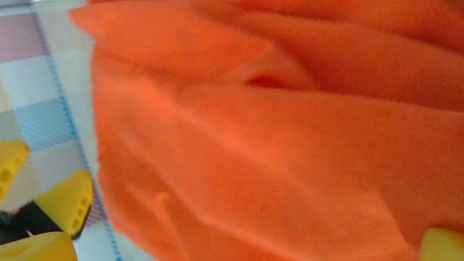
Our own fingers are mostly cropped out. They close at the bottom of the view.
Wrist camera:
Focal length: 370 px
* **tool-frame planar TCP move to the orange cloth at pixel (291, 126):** 2 cm right, then 0 cm up
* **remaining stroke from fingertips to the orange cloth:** 6 cm
